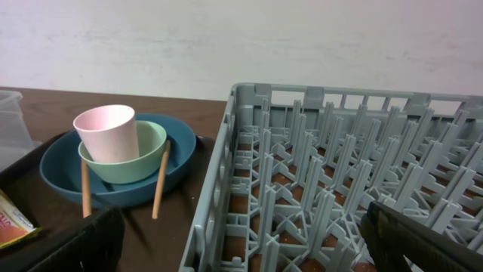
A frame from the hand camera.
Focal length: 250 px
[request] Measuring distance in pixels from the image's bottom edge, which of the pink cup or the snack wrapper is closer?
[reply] The snack wrapper.
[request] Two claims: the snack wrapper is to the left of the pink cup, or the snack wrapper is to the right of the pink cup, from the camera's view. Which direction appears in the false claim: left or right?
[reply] Right.
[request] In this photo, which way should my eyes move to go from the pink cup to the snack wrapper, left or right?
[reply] Left.
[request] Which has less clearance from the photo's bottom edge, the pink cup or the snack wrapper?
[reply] The snack wrapper.
